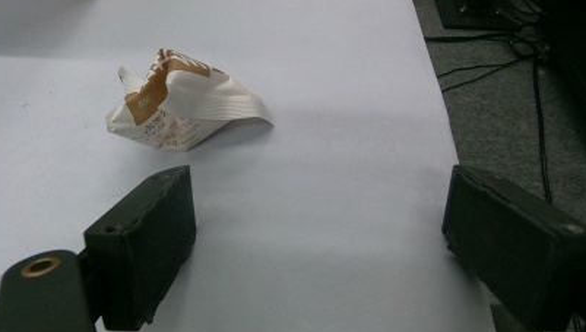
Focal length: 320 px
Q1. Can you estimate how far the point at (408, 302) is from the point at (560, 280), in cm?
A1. ~4.1 cm

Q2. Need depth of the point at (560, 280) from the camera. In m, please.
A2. 0.061 m, roughly.

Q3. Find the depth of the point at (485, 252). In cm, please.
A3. It's 7.6 cm away.

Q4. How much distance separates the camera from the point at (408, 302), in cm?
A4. The point at (408, 302) sits about 9.3 cm away.

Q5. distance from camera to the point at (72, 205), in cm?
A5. 10.7 cm, roughly.

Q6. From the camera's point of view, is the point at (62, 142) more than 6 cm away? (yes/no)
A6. Yes

